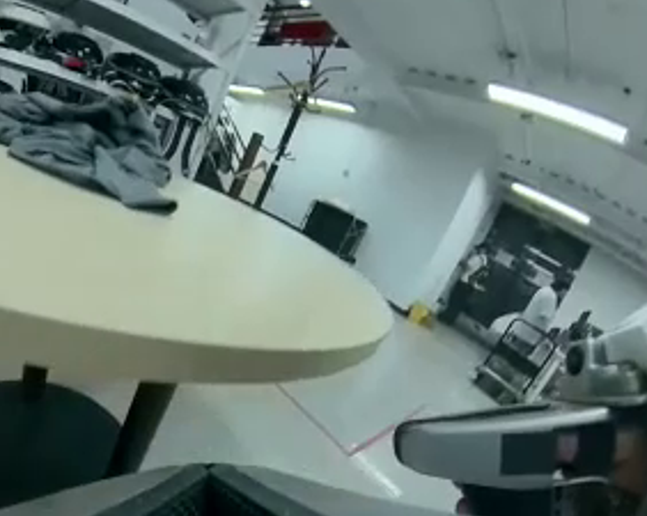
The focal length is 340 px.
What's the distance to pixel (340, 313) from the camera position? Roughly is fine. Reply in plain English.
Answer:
About 0.3 m.
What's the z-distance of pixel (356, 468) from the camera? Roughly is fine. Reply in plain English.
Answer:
Its depth is about 1.3 m.
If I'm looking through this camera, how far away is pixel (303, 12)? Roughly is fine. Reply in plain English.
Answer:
Its depth is about 5.4 m.
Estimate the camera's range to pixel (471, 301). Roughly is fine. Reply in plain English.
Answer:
It's 6.9 m away.
